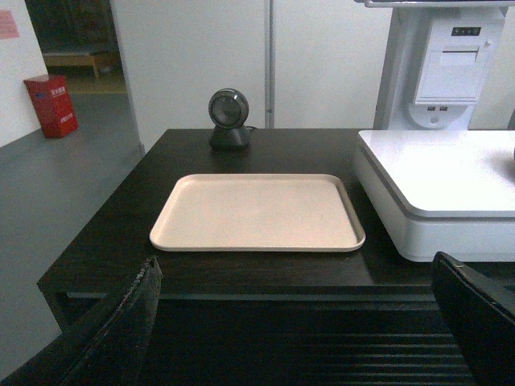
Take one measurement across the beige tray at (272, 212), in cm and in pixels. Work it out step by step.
Actual span ≈ 30.3 cm
Opposite edges: (161, 212), (355, 213)
Apparent span = sqrt((355 - 161)^2 + (213 - 212)^2) = 194 px
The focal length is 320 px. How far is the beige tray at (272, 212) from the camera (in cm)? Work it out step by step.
Depth = focal length * actual span / apparent span = 320 * 30.3 / 194 = 50.0 cm
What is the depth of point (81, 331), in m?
0.070
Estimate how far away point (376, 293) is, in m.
0.389
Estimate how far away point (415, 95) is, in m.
0.613
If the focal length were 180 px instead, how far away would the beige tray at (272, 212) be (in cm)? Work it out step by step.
Depth = focal length * actual span / apparent span = 180 * 30.3 / 194 = 28.1 cm
